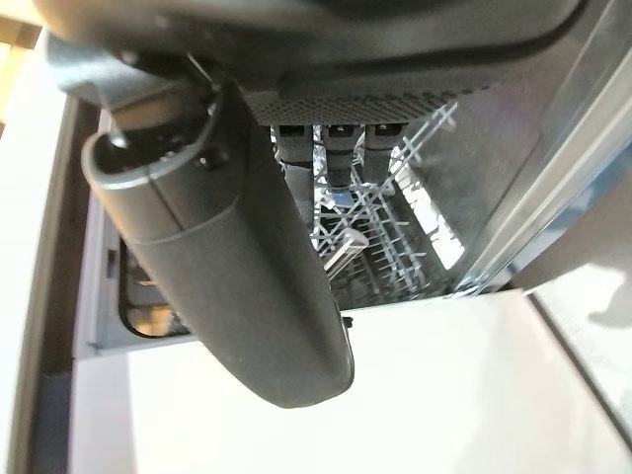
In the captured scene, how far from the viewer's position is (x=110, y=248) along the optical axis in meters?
0.30

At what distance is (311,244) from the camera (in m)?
0.08

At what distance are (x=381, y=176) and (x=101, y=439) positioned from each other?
0.855ft

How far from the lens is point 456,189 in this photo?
437 millimetres

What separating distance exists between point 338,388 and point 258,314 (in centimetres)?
4.6

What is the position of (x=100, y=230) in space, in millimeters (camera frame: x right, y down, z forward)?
(-221, -17, 307)

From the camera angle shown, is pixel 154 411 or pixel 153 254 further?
pixel 154 411

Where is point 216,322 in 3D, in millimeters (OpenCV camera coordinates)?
(-22, 17, 66)

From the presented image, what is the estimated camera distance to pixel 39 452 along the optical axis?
0.19 meters

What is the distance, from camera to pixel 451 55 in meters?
0.05

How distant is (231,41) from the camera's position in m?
0.05

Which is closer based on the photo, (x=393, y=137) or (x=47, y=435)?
(x=393, y=137)

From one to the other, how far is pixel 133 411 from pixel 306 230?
24.7cm

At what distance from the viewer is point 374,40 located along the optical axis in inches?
1.84

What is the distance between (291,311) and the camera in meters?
0.07

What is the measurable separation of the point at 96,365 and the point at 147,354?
0.04 m

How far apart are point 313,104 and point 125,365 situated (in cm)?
27.2

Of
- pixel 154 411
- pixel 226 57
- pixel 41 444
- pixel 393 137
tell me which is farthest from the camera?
pixel 154 411

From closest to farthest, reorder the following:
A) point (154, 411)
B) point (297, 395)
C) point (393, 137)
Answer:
point (297, 395) < point (393, 137) < point (154, 411)

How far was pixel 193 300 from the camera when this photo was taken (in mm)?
64

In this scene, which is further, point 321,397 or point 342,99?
point 321,397

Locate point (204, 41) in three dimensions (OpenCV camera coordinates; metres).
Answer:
(-0.017, -0.032, 0.047)

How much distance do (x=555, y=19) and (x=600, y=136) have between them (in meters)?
0.26
